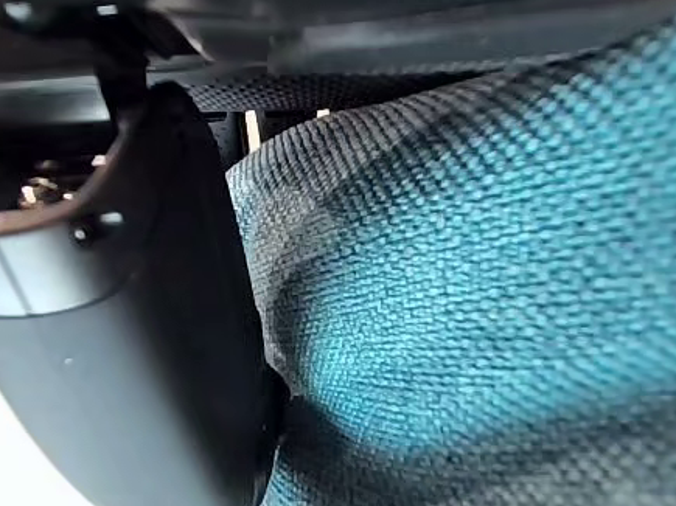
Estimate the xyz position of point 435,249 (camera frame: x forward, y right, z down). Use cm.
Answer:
(6.9, 1.4, -0.1)

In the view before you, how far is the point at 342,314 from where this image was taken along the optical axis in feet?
0.26

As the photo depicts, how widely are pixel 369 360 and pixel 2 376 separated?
0.05 metres

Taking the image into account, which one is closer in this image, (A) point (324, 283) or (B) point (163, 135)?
(B) point (163, 135)

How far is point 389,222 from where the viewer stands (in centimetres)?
7.3

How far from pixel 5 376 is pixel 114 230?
27mm

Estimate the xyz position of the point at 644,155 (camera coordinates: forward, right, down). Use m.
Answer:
(0.053, 0.033, -0.011)

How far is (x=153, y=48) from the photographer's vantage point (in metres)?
0.06

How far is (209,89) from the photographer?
7.0cm

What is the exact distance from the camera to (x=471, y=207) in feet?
0.21

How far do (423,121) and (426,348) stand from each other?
0.03 m

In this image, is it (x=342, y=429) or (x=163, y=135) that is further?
(x=342, y=429)

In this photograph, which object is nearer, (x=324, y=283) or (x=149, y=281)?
(x=149, y=281)

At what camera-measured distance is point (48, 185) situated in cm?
5.6

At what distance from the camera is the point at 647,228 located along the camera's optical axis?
53mm

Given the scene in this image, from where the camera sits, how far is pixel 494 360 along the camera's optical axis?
0.06 meters

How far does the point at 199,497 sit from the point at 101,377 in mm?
29

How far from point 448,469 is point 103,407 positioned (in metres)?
0.05

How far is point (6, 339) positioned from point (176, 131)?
3.3 cm

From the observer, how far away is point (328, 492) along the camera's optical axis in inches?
3.21

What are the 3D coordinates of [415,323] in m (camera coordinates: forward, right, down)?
(0.071, 0.011, 0.010)
